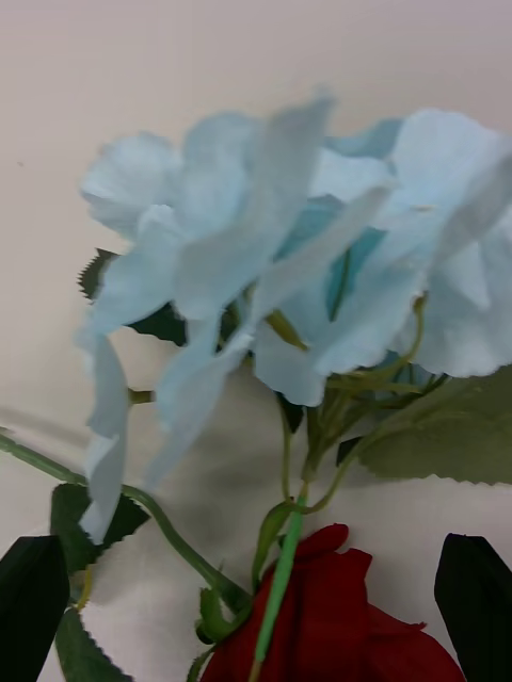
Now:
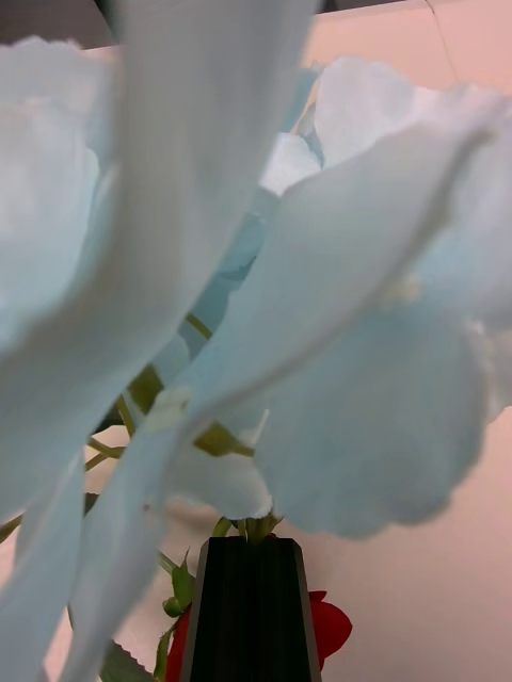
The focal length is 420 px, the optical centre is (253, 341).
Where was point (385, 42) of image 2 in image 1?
out of view
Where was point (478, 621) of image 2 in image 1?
out of view
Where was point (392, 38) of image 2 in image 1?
out of view
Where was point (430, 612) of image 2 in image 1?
out of view
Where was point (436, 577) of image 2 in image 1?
out of view
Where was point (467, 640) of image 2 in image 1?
out of view
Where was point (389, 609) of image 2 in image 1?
out of view
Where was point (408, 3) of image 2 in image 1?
out of view
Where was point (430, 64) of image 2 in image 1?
out of view
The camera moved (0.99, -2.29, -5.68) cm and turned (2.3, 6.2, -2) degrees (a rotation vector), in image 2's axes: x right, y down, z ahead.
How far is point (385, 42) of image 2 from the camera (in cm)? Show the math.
Same point in image 1: out of view, so can't triangulate
Depth by eye ≈ 29.6 cm
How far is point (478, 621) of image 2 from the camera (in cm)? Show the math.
Same point in image 1: out of view, so can't triangulate
Depth by eye ≈ 23.8 cm
